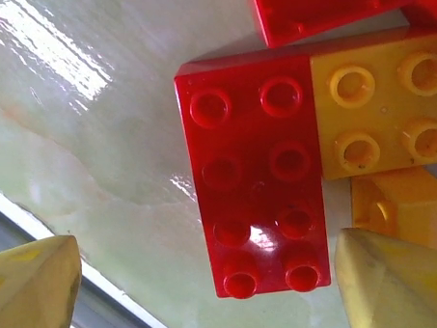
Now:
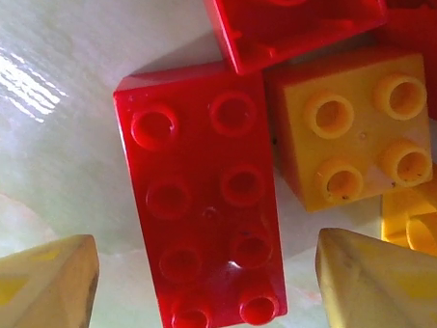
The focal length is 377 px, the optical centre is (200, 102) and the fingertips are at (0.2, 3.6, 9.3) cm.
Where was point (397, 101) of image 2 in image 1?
[421, 78]
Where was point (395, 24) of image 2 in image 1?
[425, 5]
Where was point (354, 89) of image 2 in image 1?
[378, 63]
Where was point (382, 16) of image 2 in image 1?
out of view
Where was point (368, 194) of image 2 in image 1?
[385, 166]
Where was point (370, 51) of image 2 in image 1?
[400, 31]
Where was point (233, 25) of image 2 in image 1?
[266, 2]
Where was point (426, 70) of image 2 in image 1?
out of view
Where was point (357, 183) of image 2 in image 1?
[374, 154]
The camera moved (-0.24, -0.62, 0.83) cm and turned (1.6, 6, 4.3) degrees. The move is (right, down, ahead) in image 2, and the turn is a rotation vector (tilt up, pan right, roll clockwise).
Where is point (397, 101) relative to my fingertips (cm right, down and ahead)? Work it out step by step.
Match in image 1: (421, 78)
Lens distortion: small
With the camera's turn undone = (421, 78) rotated by (-1.6, -6, -4.3) degrees = (369, 75)
Shift in x = 369 - 397 = -28 px
Pixels from centre = 369 - 200 = 169 px
Depth = (focal length · move right - pixels from centre · move ahead) / shift = (377 · (-0.24) - 169 · 0.83) / (-28) = (-90.48 - 140.27) / (-28) = -230.75 / (-28) = 8.2 cm
Right of the camera = (x - centre x) · depth / focal length = (397 - 200) · 8.2 / 377 = 4.3 cm
Down from the camera = (y - centre y) · depth / focal length = (101 - 102) · 8.2 / 377 = 0.0 cm
From the fingertips = (right, down, depth) - fingertips = (4.3, 0.0, 8.2) - (0.2, 3.6, 9.3) = (4.1, -3.6, -1.1) cm
Between the fingers? no
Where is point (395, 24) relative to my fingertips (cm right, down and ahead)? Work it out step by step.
Match in image 1: (425, 5)
Lens distortion: small
With the camera's turn undone = (425, 5) rotated by (-1.6, -6, -4.3) degrees = (366, 7)
Shift in x = 366 - 395 = -29 px
Pixels from centre = 366 - 200 = 166 px
Depth = (focal length · move right - pixels from centre · move ahead) / shift = (377 · (-0.24) - 166 · 0.83) / (-29) = (-90.48 - 137.78) / (-29) = -228.26 / (-29) = 7.9 cm
Right of the camera = (x - centre x) · depth / focal length = (395 - 200) · 7.9 / 377 = 4.1 cm
Down from the camera = (y - centre y) · depth / focal length = (24 - 102) · 7.9 / 377 = -1.6 cm
From the fingertips = (right, down, depth) - fingertips = (4.1, -1.6, 7.9) - (0.2, 3.6, 9.3) = (3.9, -5.2, -1.4) cm
Between the fingers? no
